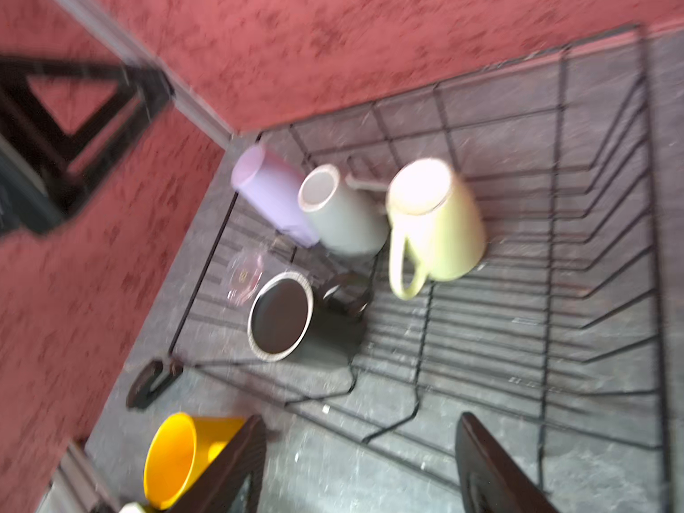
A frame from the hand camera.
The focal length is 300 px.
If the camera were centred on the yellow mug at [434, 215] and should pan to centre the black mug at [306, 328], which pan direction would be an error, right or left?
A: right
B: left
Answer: A
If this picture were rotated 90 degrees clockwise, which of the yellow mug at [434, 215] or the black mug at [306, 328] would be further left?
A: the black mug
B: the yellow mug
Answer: A
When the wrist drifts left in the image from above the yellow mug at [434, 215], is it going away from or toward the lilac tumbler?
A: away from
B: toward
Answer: B
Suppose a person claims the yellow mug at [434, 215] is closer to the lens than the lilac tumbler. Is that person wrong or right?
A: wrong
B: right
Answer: B
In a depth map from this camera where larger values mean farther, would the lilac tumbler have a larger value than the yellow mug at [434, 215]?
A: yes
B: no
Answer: A
